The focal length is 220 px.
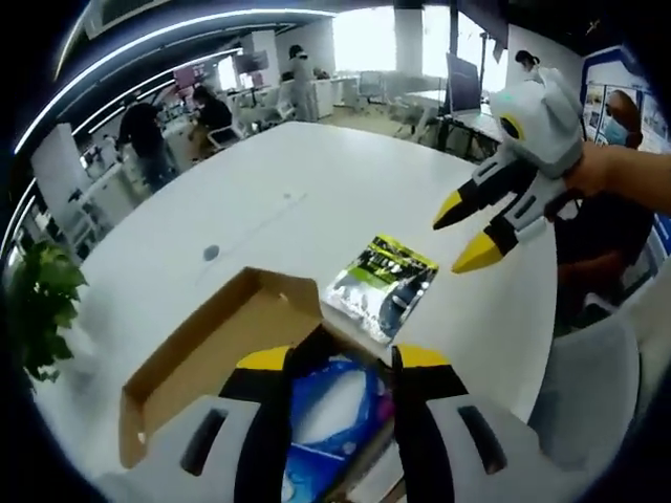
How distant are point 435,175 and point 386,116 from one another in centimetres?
372.0

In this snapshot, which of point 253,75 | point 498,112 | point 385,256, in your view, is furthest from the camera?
point 253,75

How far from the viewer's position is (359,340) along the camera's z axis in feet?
0.868

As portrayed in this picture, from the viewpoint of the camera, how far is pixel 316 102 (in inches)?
122.84

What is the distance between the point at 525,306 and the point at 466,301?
0.394 feet

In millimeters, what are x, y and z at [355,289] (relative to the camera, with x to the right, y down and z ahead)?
(18, 57, 315)

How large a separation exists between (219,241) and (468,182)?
43.6 cm

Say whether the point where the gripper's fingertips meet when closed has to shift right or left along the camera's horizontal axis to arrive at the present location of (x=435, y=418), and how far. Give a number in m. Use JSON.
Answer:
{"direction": "right", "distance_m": 0.032}

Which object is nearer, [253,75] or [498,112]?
[498,112]

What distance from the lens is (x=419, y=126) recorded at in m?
2.019

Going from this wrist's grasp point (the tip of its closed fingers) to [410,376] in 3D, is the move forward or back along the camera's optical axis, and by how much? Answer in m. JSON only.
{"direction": "back", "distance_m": 0.045}

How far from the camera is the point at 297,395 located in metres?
0.173

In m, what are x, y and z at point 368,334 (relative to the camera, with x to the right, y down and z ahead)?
(0.032, 0.109, 0.268)

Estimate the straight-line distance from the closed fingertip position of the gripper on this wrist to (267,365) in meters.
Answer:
0.058

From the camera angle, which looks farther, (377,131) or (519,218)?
(377,131)

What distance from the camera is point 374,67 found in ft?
11.301

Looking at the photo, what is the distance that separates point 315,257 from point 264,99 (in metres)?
2.967

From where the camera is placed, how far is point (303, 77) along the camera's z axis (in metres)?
2.398

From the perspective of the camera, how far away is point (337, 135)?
75.2 centimetres

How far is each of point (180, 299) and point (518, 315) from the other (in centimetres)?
56.6

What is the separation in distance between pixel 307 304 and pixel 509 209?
0.207 m

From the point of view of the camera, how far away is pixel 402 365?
89 millimetres

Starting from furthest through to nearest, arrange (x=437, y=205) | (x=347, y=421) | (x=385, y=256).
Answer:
1. (x=437, y=205)
2. (x=385, y=256)
3. (x=347, y=421)

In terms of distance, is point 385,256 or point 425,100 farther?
point 425,100

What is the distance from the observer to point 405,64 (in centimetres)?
315.7

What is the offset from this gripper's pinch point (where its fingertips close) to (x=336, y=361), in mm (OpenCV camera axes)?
(-5, 61, 79)

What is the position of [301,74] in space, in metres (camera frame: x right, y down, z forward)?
(-0.593, -2.457, 2.364)
